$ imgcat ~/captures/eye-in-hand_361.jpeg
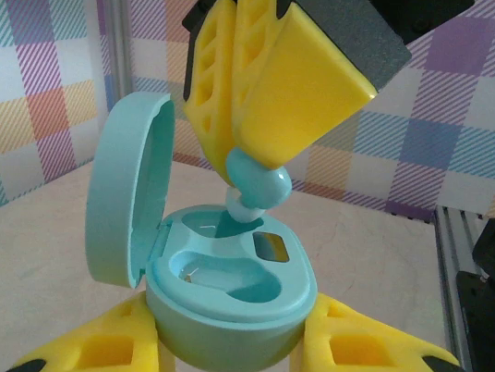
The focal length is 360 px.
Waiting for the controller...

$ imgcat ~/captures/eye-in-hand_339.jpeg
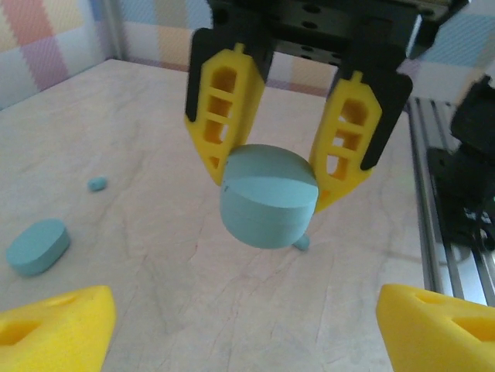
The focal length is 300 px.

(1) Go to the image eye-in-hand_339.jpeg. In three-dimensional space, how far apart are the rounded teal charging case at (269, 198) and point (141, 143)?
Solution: 411 mm
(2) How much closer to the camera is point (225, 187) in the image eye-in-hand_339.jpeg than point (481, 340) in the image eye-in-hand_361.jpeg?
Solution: 310 mm
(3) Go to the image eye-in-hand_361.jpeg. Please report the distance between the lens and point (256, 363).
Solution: 72 mm
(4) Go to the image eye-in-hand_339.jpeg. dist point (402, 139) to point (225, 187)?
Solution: 492 mm
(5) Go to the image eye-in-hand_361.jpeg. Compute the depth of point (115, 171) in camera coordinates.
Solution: 68 mm
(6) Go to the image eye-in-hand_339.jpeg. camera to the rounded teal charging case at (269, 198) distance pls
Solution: 112 mm
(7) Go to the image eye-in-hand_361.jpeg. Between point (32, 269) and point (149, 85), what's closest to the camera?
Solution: Point (32, 269)
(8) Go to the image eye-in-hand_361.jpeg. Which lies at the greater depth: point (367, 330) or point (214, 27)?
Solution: Point (214, 27)
